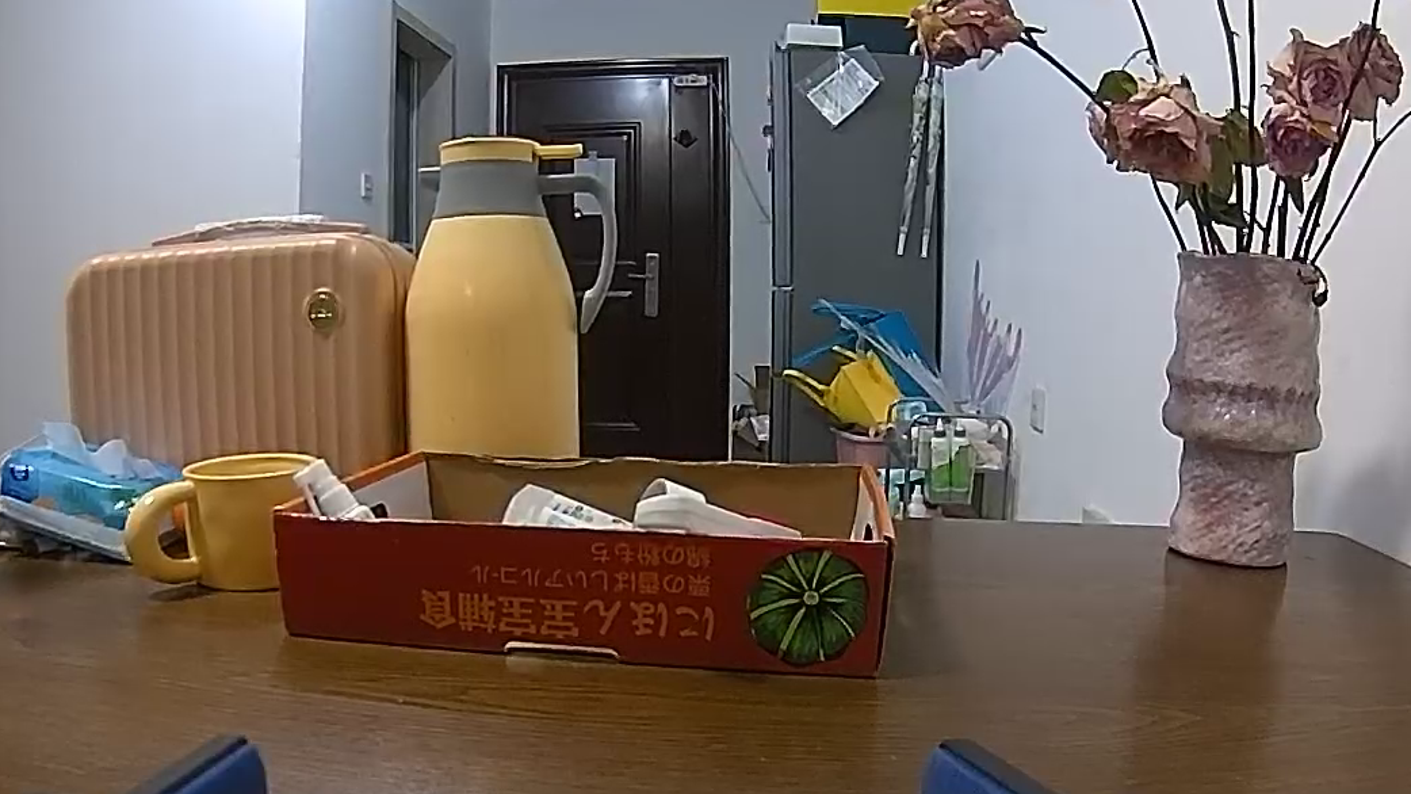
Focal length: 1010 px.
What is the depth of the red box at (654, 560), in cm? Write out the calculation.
Physical span ≈ 32.0 cm
Endpoints: (275, 540), (890, 573)
Span in the image = √((890 − 275)² + (573 − 540)²) = 616 px
Distance = focal length × physical span ÷ span in the image = 1010 × 32.0 ÷ 616 = 52.5 cm
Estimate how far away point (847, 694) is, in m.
0.462
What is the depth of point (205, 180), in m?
2.897
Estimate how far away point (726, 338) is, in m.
4.836
